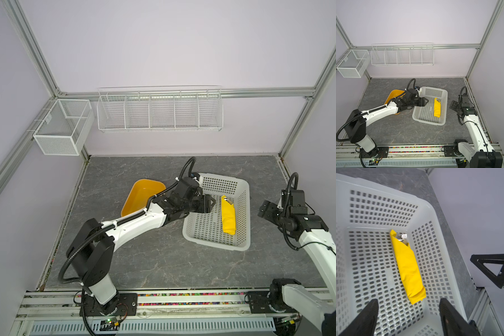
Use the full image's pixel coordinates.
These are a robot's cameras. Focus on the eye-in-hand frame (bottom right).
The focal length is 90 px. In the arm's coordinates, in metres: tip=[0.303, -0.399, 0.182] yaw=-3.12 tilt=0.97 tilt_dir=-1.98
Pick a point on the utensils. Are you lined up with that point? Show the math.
Utensils: at (402, 237)
Where the gripper would land if lowered straight down: (369, 297)
Offset right in the picture ≈ 0.082 m
Offset up in the picture ≈ 0.170 m
Picture right, in the arm's axes = (cos(yaw), sin(yaw)) = (cos(-3.12), sin(-3.12)) = (-1.000, -0.022)
Picture up, in the arm's axes = (-sin(yaw), cos(yaw)) = (0.022, -1.000)
Move = offset right × picture right + offset up × picture up = 0.082 × (-1.000, -0.022) + 0.170 × (0.022, -1.000) = (-0.078, -0.172) m
Goal = tip + move = (0.303, -0.399) + (-0.078, -0.172) = (0.225, -0.571) m
Length of the move = √((-0.078)² + (-0.172)²) = 0.189 m
Lined up (within 0.02 m)? 0.189 ≥ 0.02, so no
